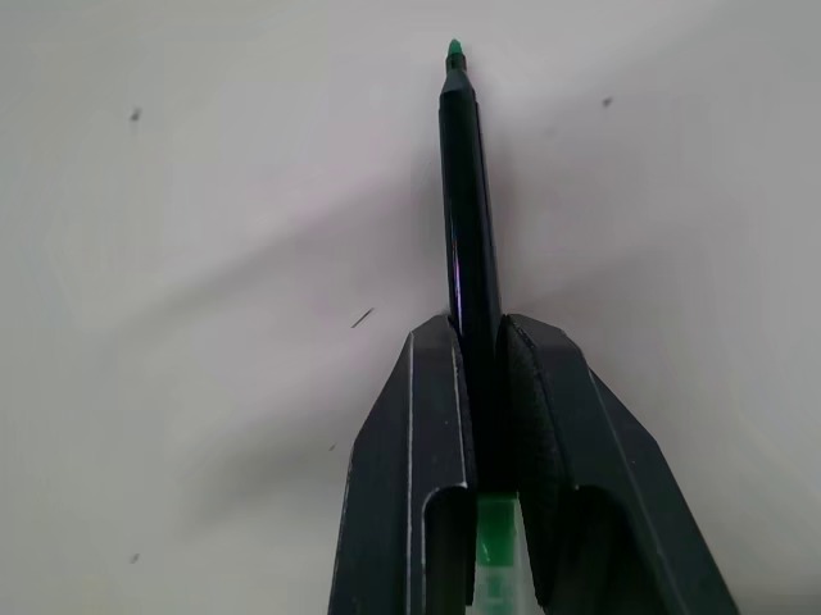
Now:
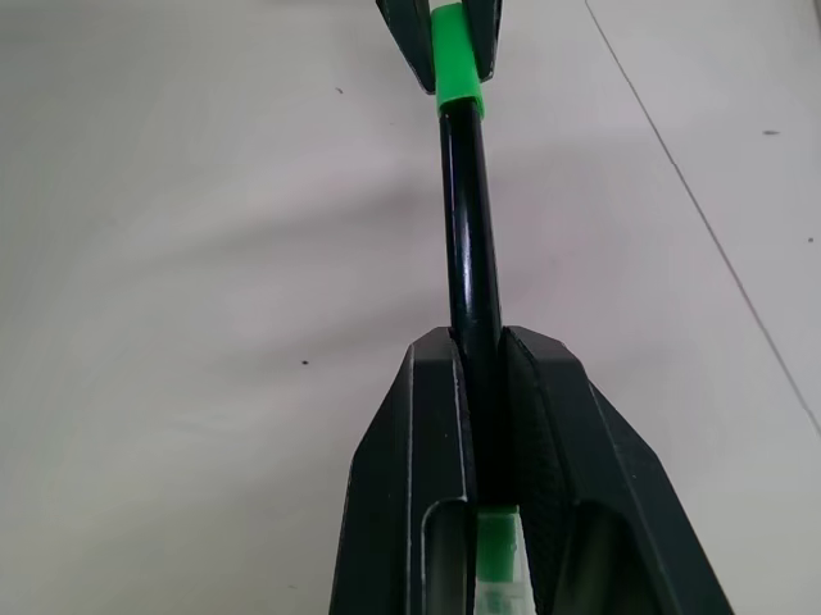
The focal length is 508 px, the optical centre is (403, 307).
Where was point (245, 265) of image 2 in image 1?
[64, 54]
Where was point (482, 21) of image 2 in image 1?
out of view
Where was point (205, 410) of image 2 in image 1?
[23, 221]
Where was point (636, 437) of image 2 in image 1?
on the gripper
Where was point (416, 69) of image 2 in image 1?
out of view
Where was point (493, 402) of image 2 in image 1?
on the gripper
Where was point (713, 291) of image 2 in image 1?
out of view
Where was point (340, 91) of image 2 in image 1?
out of view
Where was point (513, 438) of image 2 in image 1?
on the gripper
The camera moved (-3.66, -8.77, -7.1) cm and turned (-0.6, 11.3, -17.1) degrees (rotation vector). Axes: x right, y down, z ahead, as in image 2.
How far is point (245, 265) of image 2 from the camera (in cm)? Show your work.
Match in image 1: (64, 54)
Lens distortion: small
Without the rotation = (64, 54) rotated by (0.6, -11.3, 17.1) degrees = (7, -112)
Parallax in y = -112 - 265 = -377 px
Pixels from centre = -112 - 307 = -419 px
Depth = (focal length × move down - pixels from centre × move ahead) / parallax = (508 × (-8.77) - (-419) × (-7.1)) / (-377) = (-4455.16 - 2974.9) / (-377) = -7430.06 / (-377) = 19.7 cm
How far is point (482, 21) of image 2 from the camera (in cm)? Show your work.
Match in image 1: out of view, so can't triangulate
Estimated depth ≈ 11.9 cm
